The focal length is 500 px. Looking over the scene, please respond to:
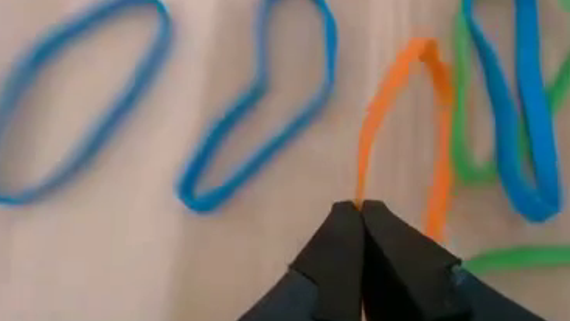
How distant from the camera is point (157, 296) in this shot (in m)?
0.143

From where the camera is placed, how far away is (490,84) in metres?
0.145

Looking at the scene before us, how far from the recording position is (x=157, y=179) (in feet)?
0.490

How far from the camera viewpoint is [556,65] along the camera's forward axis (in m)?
0.144

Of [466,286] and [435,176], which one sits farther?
[435,176]

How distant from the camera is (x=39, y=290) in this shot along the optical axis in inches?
5.75

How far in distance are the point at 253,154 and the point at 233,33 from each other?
1.55 inches

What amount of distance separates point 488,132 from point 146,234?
102mm

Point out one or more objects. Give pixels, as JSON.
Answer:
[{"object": "orange rubber band", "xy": [404, 129]}]

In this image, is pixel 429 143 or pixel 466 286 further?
pixel 429 143

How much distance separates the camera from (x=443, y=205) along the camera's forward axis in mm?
139

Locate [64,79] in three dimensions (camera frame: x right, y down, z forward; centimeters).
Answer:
(-6.8, -2.5, 15.9)

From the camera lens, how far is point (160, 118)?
153 millimetres

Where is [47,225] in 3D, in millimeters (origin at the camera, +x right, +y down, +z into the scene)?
(-69, 19, 150)

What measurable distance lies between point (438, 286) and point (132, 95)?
0.376 feet

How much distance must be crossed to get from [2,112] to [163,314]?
0.080 meters

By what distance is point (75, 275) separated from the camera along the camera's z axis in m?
0.146

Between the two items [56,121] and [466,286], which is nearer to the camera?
[466,286]
